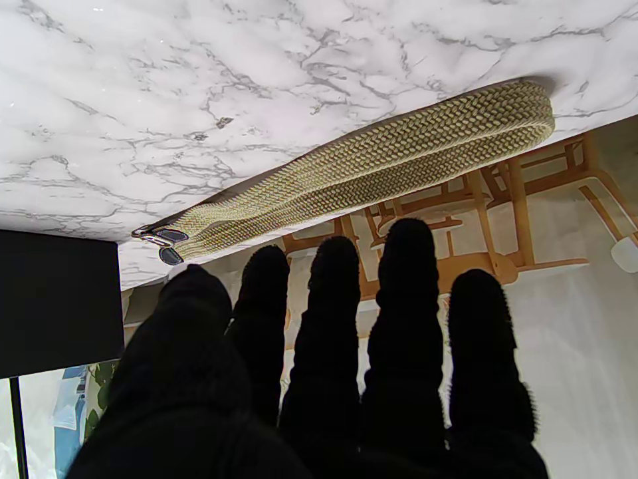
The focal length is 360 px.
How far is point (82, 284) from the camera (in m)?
0.418
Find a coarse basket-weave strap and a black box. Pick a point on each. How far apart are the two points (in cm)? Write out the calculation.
Coarse basket-weave strap: pixel (407, 154), depth ~ 28.1 cm
Black box: pixel (22, 287), depth ~ 36.6 cm
Offset in the image plane ~ 38.5 cm
Depth offset = 36.6 - 28.1 = 8.5 cm
Distance = sqrt(offset in the image plane**2 + depth offset**2) = sqrt(38.5**2 + 8.5**2) = 39.4 cm
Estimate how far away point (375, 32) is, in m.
0.190
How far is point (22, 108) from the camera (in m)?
0.200
